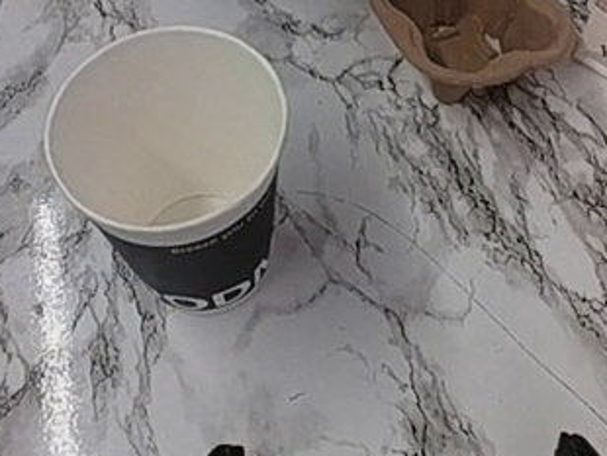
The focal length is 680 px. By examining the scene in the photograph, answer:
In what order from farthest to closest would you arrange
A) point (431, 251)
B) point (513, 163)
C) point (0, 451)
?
point (513, 163) → point (431, 251) → point (0, 451)

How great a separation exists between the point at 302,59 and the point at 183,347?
0.181 metres

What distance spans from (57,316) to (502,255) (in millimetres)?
218

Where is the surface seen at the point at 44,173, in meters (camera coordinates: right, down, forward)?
(-0.141, -0.026, 0.349)

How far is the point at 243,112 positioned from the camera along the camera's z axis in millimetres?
267

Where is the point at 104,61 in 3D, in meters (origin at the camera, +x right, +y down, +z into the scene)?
(-0.077, -0.061, 0.246)

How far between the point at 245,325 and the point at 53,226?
0.113m

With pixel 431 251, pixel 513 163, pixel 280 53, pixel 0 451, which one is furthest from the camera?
pixel 280 53

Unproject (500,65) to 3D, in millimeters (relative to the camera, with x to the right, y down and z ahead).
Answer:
(101, -83, 329)

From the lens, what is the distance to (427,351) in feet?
0.990

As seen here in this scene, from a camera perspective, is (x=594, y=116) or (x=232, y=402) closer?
(x=232, y=402)

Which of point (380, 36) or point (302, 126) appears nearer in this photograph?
point (302, 126)

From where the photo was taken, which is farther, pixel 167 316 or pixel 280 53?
pixel 280 53

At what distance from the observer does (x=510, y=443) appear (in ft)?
0.920

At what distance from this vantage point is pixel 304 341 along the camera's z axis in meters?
0.306

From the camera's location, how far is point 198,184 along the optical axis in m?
0.329

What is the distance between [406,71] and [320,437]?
0.212 metres

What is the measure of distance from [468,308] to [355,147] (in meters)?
0.105

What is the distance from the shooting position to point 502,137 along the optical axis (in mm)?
358

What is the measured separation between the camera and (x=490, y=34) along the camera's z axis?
389mm

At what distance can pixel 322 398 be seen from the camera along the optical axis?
29.2 cm

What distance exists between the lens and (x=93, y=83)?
247 millimetres

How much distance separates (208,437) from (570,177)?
229mm
